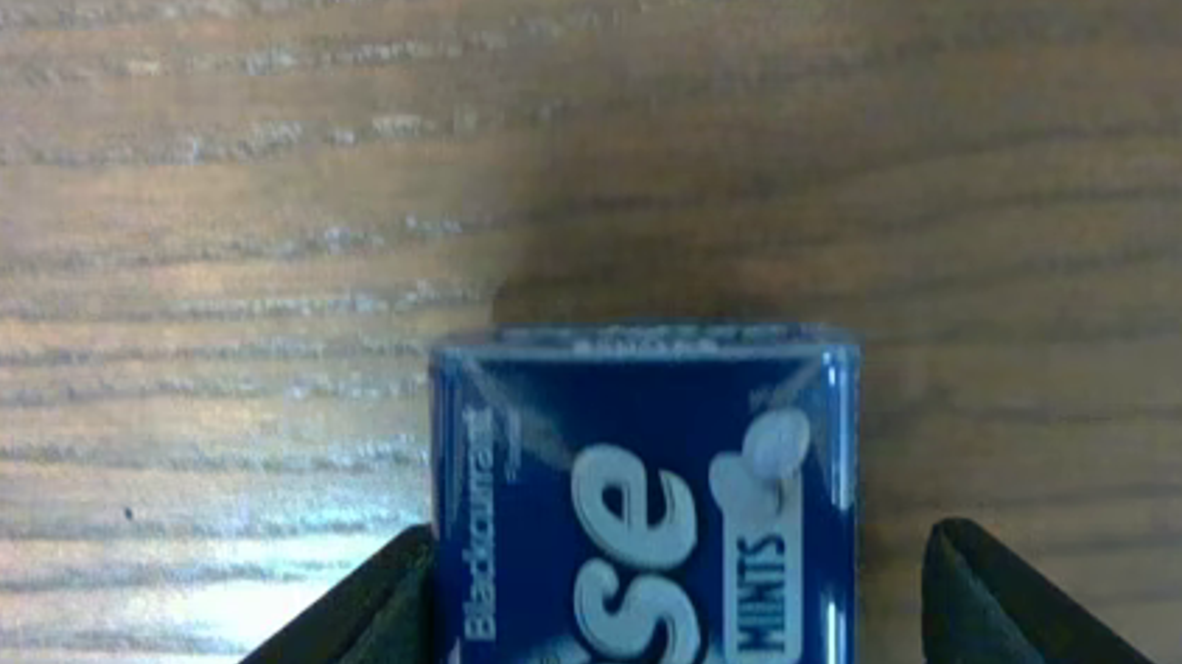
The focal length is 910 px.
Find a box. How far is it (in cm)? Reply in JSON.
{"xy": [645, 444], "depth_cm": 7.9}
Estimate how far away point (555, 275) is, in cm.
10.3
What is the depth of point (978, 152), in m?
0.103
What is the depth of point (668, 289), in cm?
10.3
